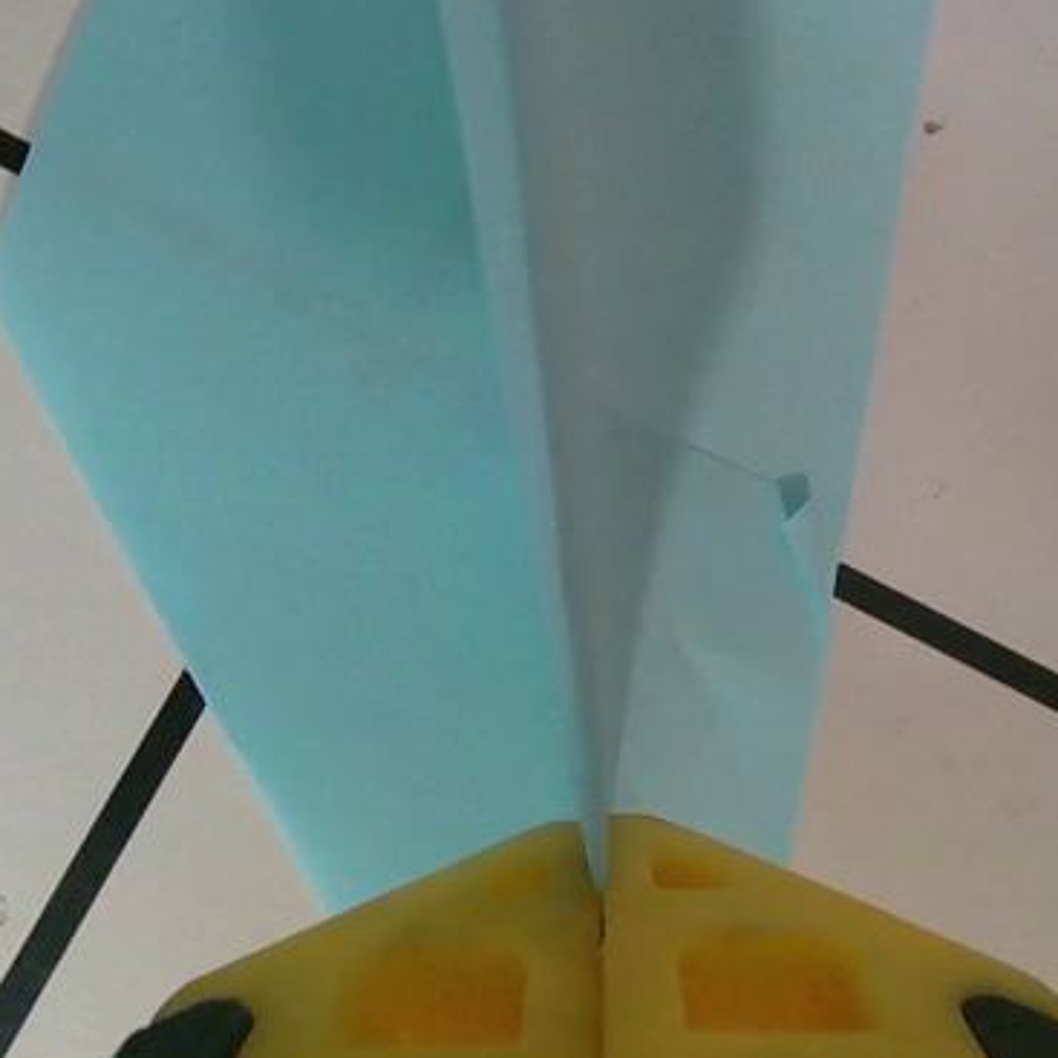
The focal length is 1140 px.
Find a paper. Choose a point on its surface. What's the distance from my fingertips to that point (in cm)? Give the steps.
Where the fingertips would meet: pixel (598, 885), depth ≈ 9.3 cm
Paper: pixel (442, 266), depth ≈ 13.0 cm
Ahead = object depth − fingertip depth = 13.0 − 9.3 = 3.7 cm
Right of the fingertips ≈ -1.7 cm
Down from the fingertips ≈ -5.7 cm
Straight-line distance = √(ahead² + right² + down²) = √(3.7² + (-1.7)² + (-5.7)²) = 7.0 cm
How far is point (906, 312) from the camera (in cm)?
13.4
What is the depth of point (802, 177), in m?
0.136
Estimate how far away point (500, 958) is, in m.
0.070
